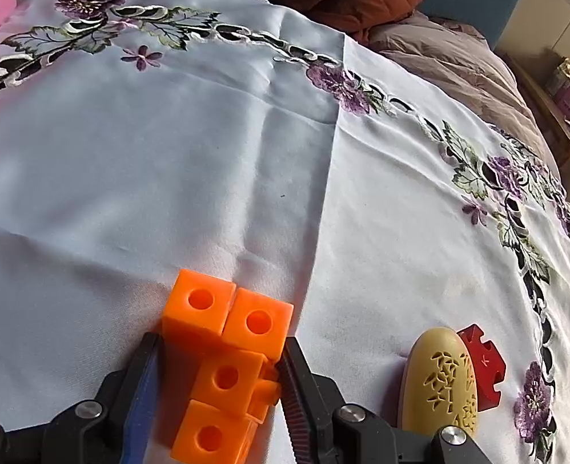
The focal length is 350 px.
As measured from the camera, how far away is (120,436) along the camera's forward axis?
0.062m

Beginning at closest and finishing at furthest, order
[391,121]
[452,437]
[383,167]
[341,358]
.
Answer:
[452,437], [341,358], [383,167], [391,121]

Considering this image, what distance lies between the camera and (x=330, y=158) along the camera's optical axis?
20.8 cm

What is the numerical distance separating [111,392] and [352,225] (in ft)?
0.469

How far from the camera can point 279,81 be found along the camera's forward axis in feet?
0.773

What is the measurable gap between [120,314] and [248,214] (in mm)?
74

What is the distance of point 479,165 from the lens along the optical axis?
301 millimetres

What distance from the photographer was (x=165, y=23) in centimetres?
23.1

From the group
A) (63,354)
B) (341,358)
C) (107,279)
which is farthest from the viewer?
(341,358)

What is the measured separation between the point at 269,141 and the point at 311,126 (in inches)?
1.52

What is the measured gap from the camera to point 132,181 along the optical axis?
0.146 metres

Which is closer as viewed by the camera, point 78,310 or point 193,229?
point 78,310

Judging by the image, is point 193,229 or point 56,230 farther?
point 193,229

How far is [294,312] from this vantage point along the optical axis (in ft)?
0.473

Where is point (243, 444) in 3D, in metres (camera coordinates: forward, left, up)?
(0.092, 0.010, -0.064)

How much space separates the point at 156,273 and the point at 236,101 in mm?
124

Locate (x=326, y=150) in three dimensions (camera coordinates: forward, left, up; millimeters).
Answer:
(211, -27, 49)

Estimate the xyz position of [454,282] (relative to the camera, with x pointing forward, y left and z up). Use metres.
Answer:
(0.200, -0.107, -0.029)

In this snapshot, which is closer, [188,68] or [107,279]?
[107,279]

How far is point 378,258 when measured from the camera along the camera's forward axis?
0.182 m

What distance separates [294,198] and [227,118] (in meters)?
0.062

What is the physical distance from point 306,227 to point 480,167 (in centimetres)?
23.1

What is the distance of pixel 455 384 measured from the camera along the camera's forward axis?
127 mm
